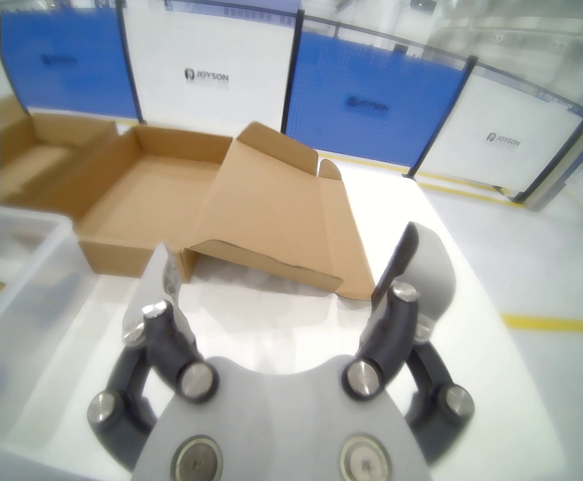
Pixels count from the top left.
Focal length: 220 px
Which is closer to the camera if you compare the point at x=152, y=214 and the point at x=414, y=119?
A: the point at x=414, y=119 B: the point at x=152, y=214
B
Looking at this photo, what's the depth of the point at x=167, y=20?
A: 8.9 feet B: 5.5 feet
B
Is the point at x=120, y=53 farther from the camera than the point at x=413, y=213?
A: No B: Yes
B
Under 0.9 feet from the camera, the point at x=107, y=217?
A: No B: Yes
A
